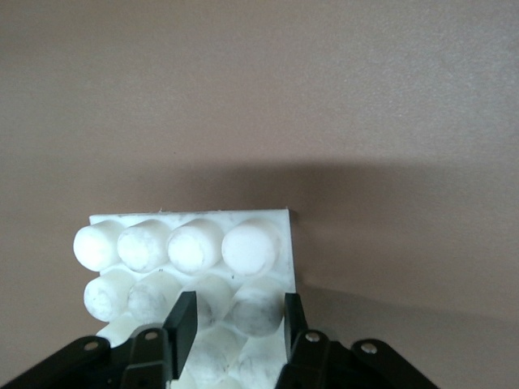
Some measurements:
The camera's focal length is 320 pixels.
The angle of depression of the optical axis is 69°.
